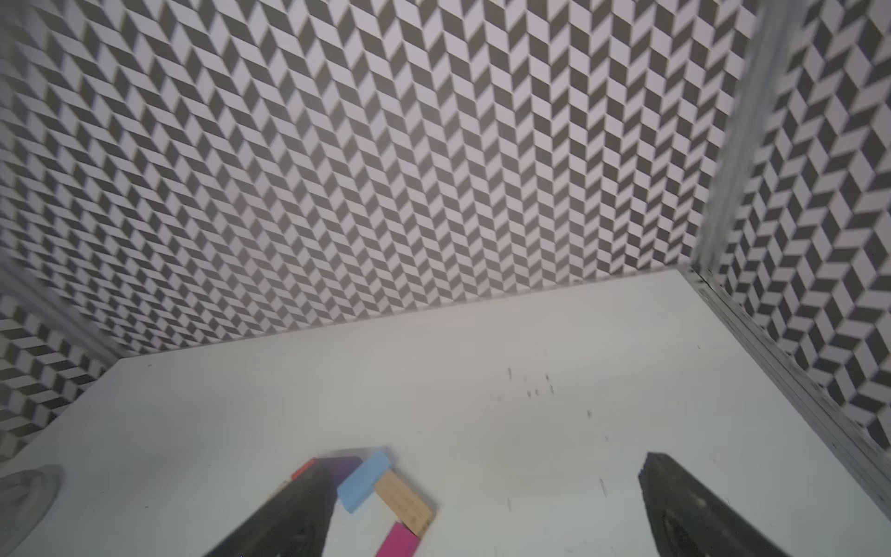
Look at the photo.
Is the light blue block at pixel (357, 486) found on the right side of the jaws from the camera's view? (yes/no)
no

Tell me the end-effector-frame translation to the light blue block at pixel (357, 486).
0.106 metres to the left / 0.244 metres down / 0.147 metres forward

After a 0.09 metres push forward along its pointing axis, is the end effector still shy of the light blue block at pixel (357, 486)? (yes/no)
yes

